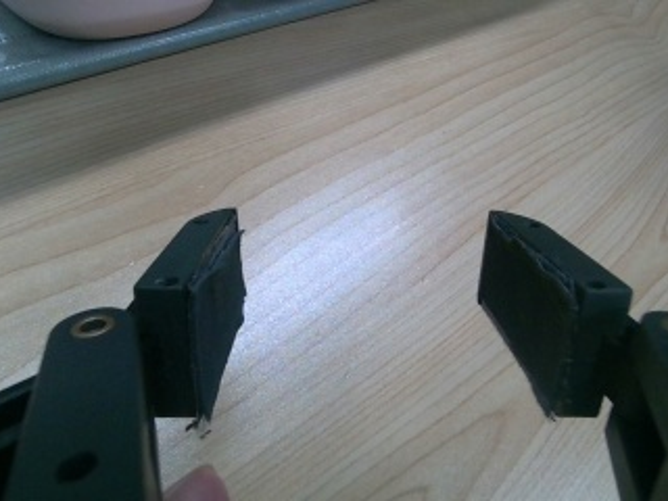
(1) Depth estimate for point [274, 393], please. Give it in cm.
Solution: 14.2 cm.
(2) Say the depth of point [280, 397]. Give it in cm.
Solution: 14.2 cm.
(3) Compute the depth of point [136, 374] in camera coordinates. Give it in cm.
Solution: 6.3 cm.
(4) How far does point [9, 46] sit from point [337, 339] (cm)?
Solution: 17.0 cm.
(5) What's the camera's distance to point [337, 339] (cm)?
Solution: 15.6 cm.
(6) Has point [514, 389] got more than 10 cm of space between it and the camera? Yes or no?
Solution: Yes.
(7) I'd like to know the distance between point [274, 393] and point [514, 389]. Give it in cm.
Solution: 8.6 cm.
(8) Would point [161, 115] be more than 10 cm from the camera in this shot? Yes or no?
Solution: Yes.
